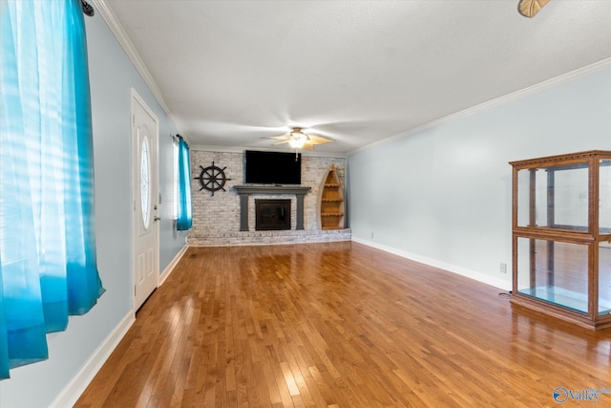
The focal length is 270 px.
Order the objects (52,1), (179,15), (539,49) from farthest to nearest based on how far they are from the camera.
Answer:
(539,49) → (179,15) → (52,1)

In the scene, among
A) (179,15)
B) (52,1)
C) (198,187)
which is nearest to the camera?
(52,1)

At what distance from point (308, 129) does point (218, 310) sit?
3651mm

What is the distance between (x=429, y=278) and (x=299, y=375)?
296 cm

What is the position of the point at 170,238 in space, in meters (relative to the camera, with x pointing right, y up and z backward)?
(-2.27, -0.58, -4.58)

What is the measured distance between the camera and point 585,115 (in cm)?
290

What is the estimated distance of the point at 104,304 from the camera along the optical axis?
2072mm

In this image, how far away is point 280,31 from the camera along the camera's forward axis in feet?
7.41

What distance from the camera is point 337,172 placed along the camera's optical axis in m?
8.19

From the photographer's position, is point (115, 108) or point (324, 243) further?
point (324, 243)

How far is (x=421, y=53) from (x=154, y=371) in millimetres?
3440

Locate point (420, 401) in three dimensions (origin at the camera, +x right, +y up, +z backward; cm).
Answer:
(68, -117, -162)

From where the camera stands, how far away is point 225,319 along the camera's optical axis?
273 cm

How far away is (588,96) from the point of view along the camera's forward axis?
2881 millimetres

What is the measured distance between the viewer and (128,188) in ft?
8.46

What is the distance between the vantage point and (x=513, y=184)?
332 cm

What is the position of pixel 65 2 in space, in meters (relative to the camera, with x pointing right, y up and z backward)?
(-1.24, 1.04, -1.41)

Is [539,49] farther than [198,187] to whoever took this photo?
No

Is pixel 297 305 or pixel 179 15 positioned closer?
pixel 179 15

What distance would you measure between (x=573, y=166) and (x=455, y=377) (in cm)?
250

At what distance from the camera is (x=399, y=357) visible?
2.08 metres

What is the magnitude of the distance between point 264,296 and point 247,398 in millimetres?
1746

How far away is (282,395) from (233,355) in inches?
23.0
